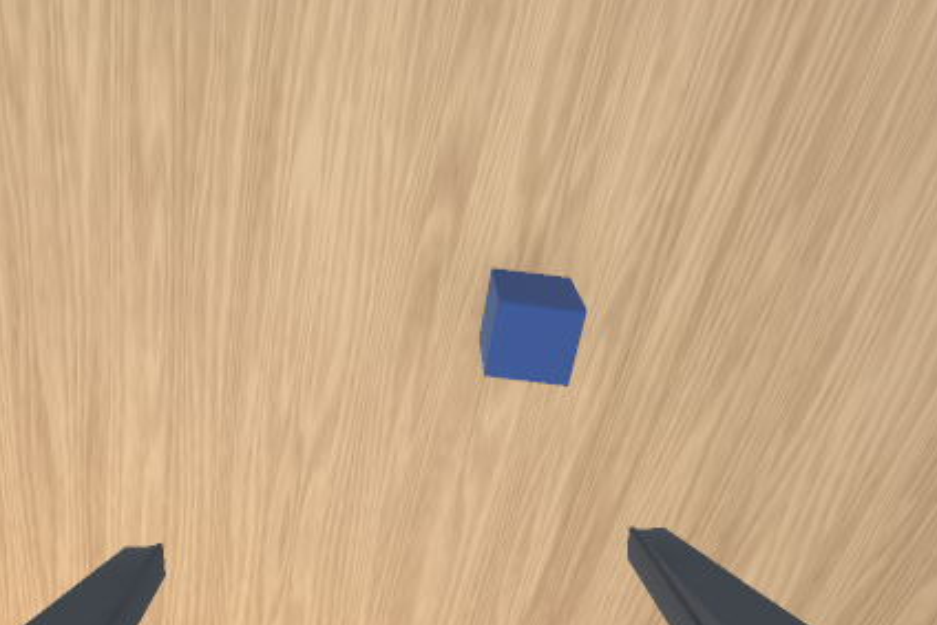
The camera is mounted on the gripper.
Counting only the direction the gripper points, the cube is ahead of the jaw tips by 20 centimeters.
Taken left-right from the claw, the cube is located 7 centimeters right.
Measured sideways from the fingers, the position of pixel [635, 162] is 13 centimeters right.
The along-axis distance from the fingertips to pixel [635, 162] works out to 22 centimeters.
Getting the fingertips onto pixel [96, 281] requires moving 17 centimeters left, 1 centimeter up and 26 centimeters forward.
